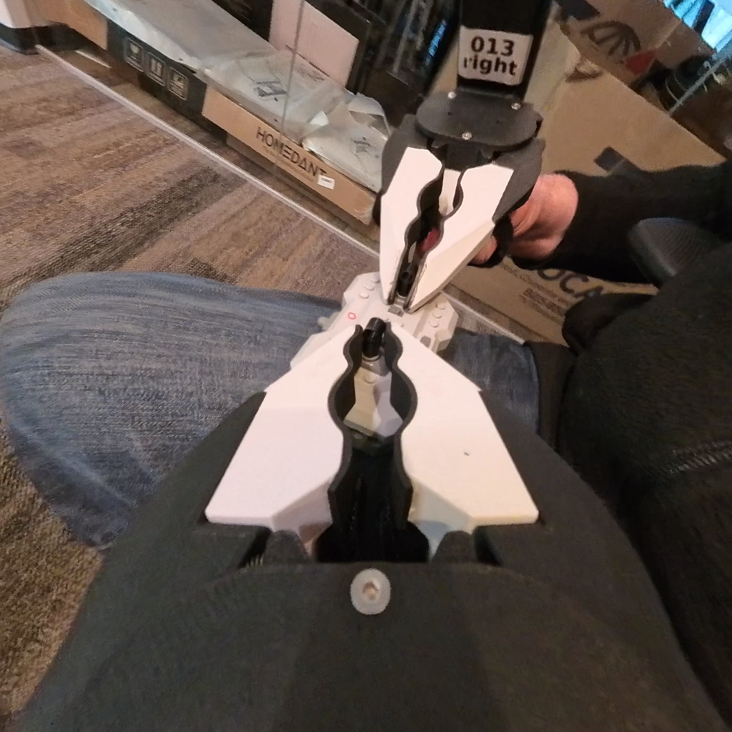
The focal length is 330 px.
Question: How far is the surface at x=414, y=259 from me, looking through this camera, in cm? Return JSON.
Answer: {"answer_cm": 19.5}

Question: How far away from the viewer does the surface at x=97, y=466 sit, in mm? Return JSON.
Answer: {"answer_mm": 163}

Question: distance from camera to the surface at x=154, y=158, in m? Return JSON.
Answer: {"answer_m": 1.158}

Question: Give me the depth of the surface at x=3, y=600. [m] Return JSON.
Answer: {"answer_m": 0.554}

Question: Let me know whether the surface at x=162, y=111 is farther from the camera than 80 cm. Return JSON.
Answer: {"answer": true}

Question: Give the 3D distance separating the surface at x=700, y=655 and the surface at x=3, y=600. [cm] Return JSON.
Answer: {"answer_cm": 87.1}

